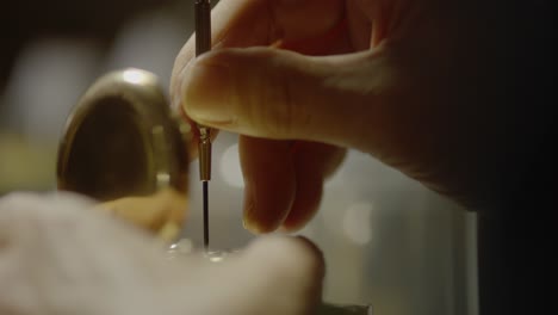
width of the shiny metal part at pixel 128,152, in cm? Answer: 4.9 centimeters.
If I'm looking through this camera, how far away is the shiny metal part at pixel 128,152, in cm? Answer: 28.8 centimeters.
